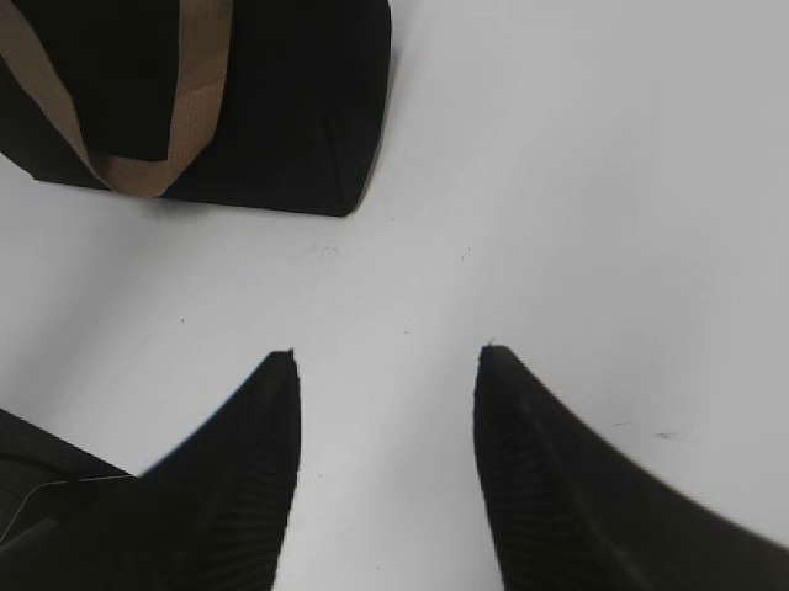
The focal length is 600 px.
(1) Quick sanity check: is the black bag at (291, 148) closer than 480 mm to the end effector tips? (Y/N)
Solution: Y
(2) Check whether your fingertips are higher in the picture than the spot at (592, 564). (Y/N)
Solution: Y
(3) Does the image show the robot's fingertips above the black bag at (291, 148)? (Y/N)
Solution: N
